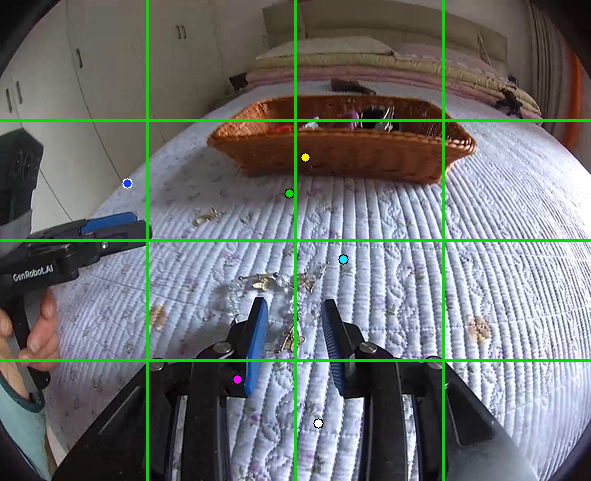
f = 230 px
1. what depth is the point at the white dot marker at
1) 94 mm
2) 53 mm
1)
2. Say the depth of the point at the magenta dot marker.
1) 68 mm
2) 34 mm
1)
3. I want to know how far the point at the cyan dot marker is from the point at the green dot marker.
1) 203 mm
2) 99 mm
2)
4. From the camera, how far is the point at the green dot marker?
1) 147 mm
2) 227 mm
2)
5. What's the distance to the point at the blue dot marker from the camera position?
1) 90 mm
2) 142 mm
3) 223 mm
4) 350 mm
4)
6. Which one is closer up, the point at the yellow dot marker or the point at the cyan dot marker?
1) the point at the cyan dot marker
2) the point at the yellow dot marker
1)
